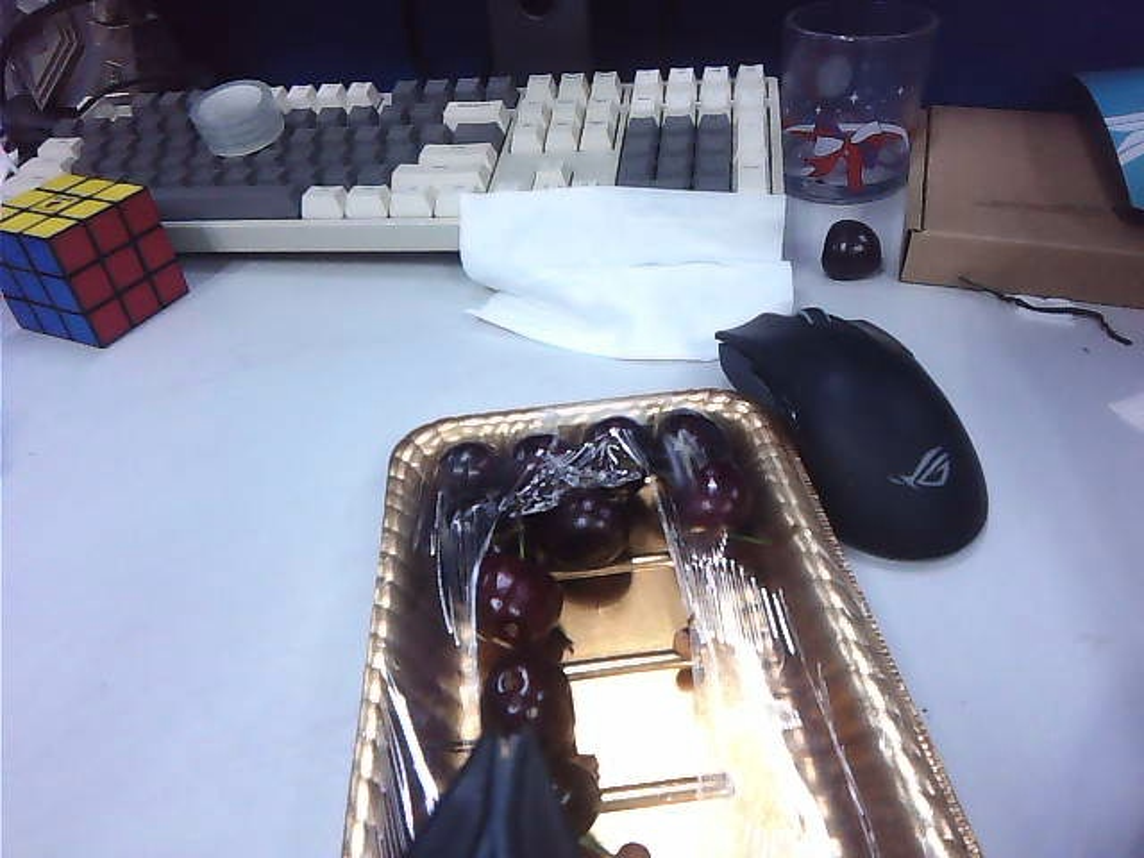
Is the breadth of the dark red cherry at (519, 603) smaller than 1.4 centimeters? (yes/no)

no

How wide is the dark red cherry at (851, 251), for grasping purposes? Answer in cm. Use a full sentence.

The dark red cherry at (851, 251) is approximately 2.7 centimeters in width.

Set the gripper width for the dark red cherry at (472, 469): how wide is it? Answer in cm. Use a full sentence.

The real width of the dark red cherry at (472, 469) is roughly 2.3 centimeters.

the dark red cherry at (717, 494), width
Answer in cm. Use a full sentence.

Measured across, the dark red cherry at (717, 494) comes to 2.2 centimeters.

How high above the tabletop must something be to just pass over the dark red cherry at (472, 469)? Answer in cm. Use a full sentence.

Measured up from the tabletop, the highest point of the dark red cherry at (472, 469) is at 2.8 centimeters.

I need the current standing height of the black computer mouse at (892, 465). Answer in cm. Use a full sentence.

As it sits, the black computer mouse at (892, 465) is 3.5 centimeters tall.

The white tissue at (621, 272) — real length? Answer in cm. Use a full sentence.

The length of the white tissue at (621, 272) is about 15.3 centimeters.

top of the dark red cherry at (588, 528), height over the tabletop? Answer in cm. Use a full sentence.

Measured up from the tabletop, the highest point of the dark red cherry at (588, 528) is at 2.8 centimeters.

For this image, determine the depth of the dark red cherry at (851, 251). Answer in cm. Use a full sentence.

From the lens, the dark red cherry at (851, 251) is about 39.3 centimeters away.

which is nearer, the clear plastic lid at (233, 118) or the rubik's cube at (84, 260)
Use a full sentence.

Of the two, the clear plastic lid at (233, 118) and the rubik's cube at (84, 260), the one nearest the camera is the rubik's cube.

